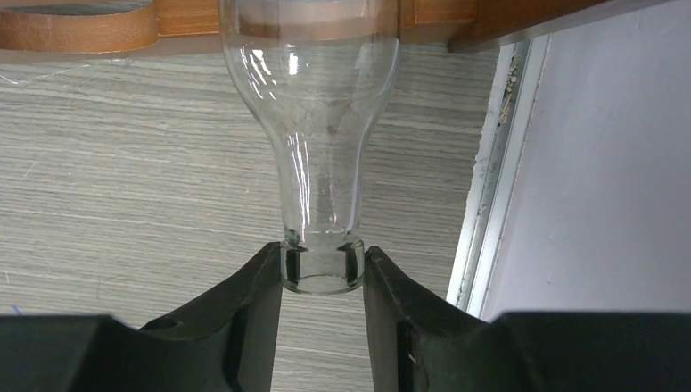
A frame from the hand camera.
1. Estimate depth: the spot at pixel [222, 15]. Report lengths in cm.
I'd say 12.8 centimetres.
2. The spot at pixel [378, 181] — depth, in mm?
The spot at pixel [378, 181] sits about 200 millimetres away.
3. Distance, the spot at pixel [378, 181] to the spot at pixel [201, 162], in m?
Close to 0.093 metres.
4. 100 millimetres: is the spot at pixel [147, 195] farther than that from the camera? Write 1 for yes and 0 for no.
1
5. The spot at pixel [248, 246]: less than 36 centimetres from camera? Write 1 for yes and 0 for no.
1
